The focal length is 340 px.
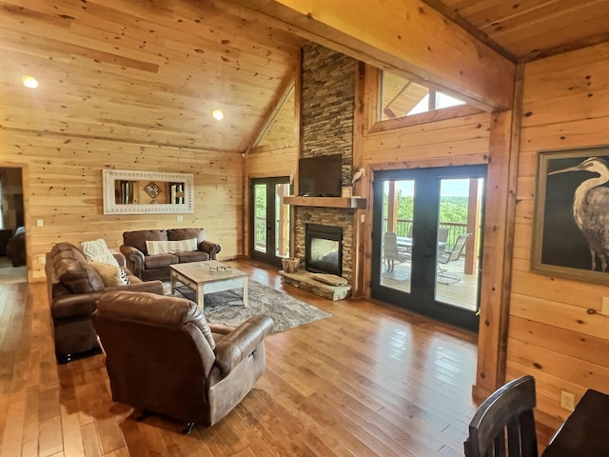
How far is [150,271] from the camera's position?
6.04 metres

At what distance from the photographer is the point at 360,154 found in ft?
17.3

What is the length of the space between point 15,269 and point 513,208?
8.79 metres

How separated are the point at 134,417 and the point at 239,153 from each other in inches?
274

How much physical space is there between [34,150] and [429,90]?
6.65m

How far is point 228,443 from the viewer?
224cm

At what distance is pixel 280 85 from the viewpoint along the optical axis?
682 cm

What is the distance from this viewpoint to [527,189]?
2439mm

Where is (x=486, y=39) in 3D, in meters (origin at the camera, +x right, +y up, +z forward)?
(1.09, 1.13, 2.03)

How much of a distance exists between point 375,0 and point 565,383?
105 inches

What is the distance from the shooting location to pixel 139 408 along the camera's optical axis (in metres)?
2.46

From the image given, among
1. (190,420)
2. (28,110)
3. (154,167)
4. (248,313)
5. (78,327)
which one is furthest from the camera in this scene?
(154,167)

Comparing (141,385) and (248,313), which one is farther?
(248,313)

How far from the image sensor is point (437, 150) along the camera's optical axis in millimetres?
4258

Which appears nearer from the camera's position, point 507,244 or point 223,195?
point 507,244

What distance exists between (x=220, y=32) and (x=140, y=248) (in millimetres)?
4049

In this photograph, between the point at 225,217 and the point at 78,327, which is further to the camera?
the point at 225,217

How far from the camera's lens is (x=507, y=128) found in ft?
8.14

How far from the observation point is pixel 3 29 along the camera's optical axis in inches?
168

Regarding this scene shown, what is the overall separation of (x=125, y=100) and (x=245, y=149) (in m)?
3.09

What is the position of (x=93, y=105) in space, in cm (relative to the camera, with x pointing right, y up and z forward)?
(-366, 214, 588)

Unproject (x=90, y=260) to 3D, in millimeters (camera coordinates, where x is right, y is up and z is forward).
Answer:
(-2944, -439, 4668)

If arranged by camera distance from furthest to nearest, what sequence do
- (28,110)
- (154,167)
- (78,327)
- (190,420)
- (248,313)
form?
(154,167) > (28,110) > (248,313) > (78,327) > (190,420)
